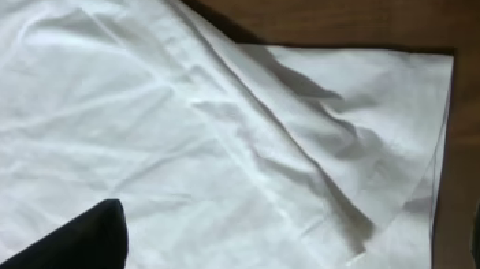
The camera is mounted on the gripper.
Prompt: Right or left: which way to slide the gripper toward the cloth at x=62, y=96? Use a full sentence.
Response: The cloth at x=62, y=96 is positioned to the gripper's left.

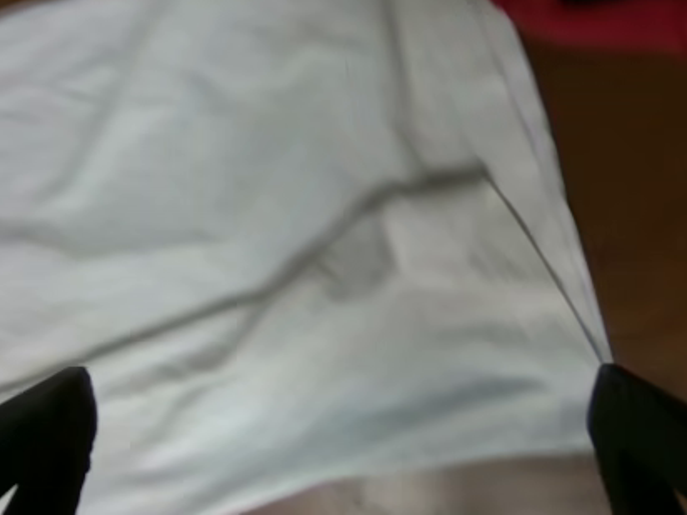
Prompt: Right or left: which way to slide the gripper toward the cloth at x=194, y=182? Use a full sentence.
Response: The cloth at x=194, y=182 is positioned to the gripper's left.

